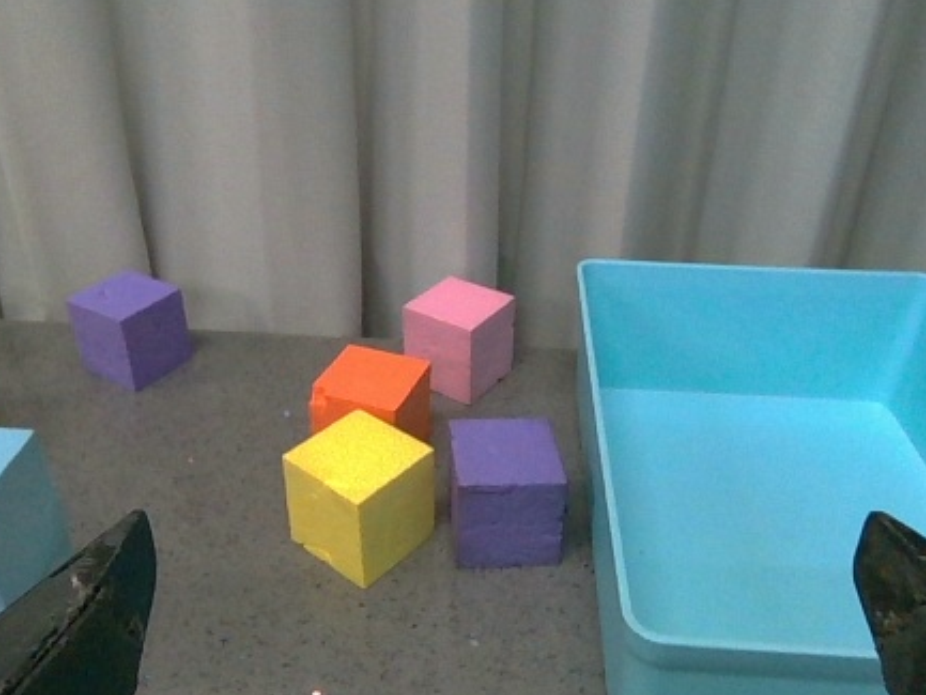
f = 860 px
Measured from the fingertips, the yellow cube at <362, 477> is 0.352 m away.
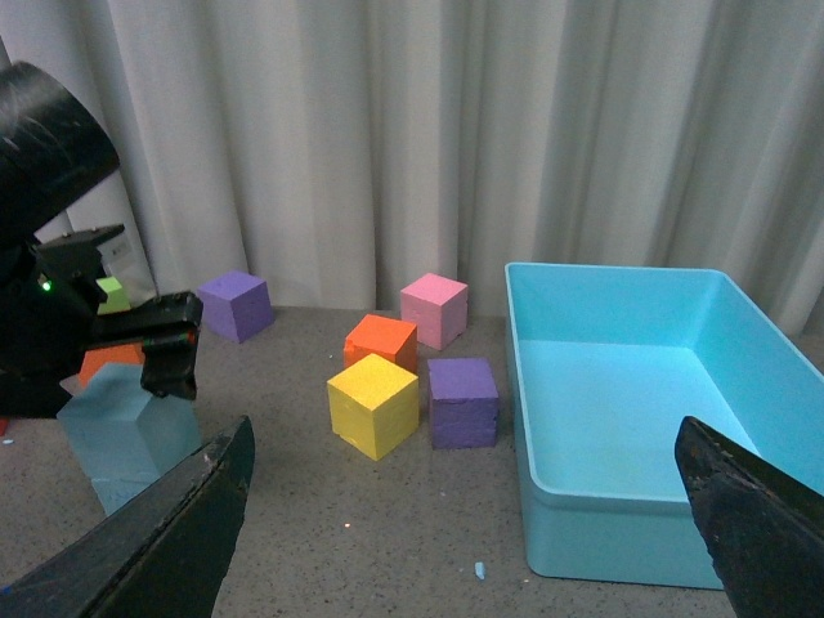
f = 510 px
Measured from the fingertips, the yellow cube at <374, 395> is 0.350 m away.
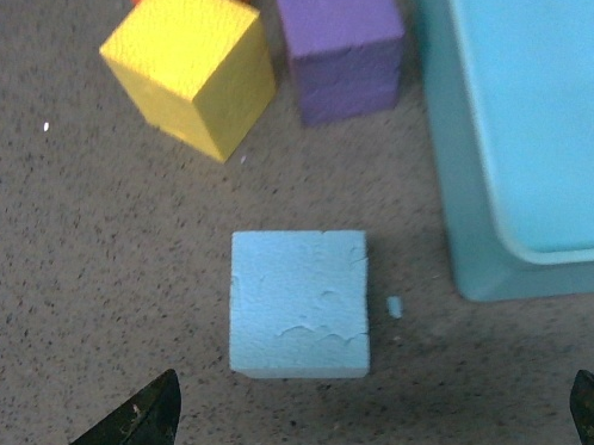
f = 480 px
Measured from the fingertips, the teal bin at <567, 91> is 0.272 m away.
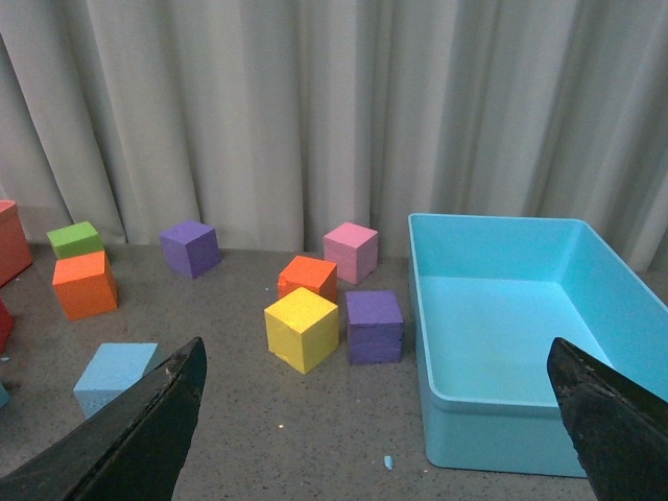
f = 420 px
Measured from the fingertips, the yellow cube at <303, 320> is 0.351 m away.
